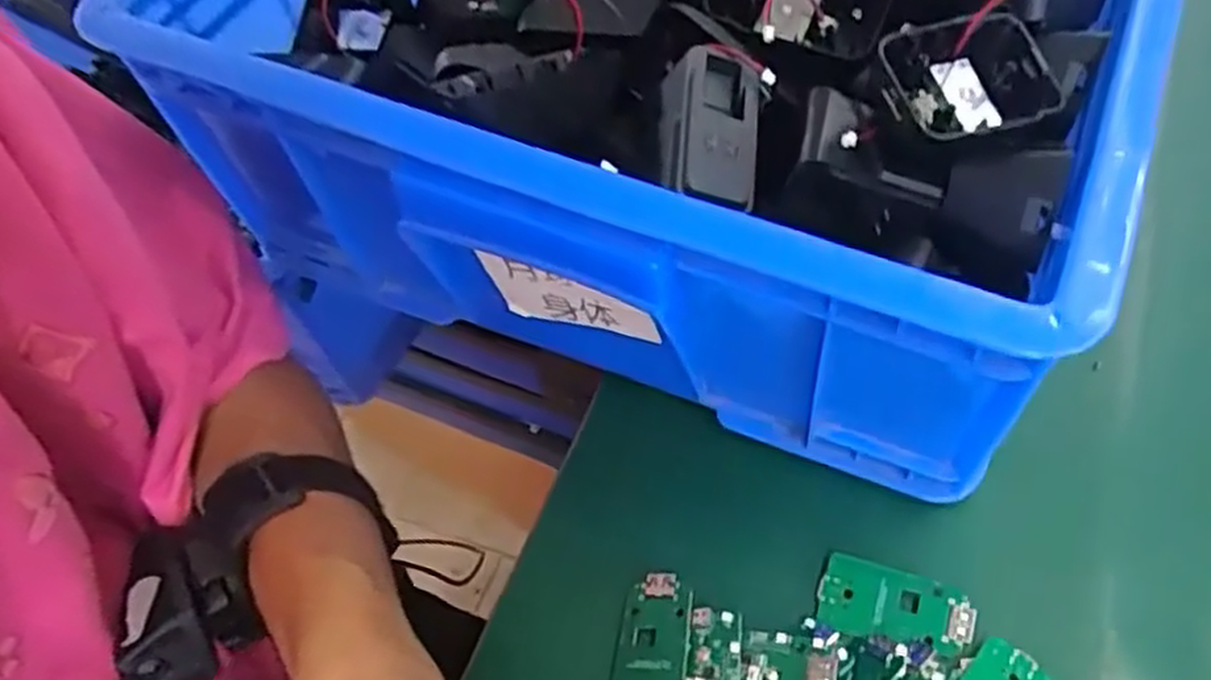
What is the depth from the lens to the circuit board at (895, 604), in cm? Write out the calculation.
Edges: (816, 589), (975, 635)
Physical size parallel to the image plane ≈ 6.9 cm
Size in the image = √((975 − 816)² + (635 − 589)²) = 166 px
Focal length ≈ 850 px
Distance = focal length × physical size ÷ size in the image = 850 × 6.9 ÷ 166 = 35.3 cm
